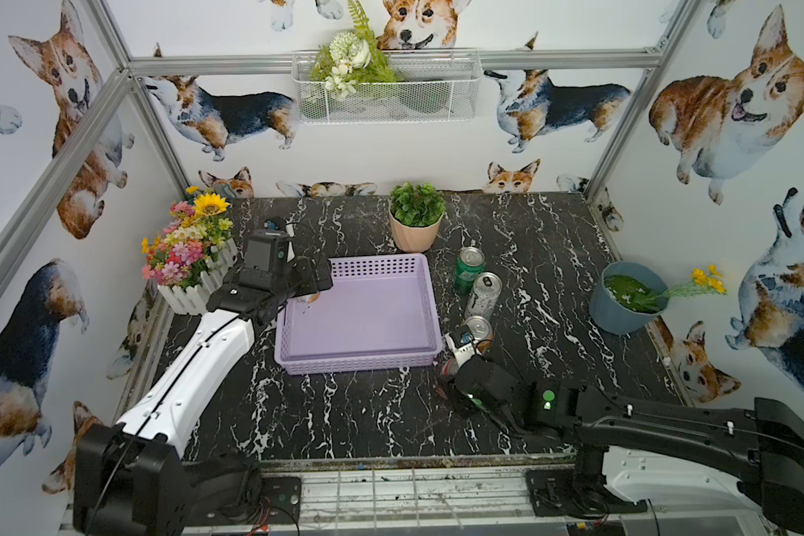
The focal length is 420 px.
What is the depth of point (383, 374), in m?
0.904
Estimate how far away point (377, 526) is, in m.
0.729
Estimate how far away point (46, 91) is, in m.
0.731
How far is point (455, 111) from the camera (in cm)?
93.1
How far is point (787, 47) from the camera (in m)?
0.693
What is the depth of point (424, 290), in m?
0.947
